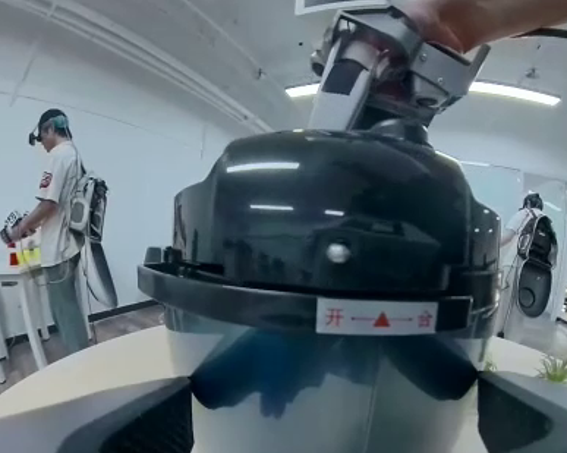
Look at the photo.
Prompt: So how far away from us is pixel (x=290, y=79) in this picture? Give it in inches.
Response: 150.9 in

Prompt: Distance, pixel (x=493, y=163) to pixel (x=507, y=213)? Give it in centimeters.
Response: 87.4 cm

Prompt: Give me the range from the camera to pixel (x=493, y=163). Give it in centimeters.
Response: 259.7 cm

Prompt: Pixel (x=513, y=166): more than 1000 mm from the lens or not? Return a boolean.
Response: true

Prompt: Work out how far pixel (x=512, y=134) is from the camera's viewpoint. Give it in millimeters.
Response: 2422 mm

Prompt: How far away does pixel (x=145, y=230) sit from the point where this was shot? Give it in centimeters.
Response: 281.9 cm

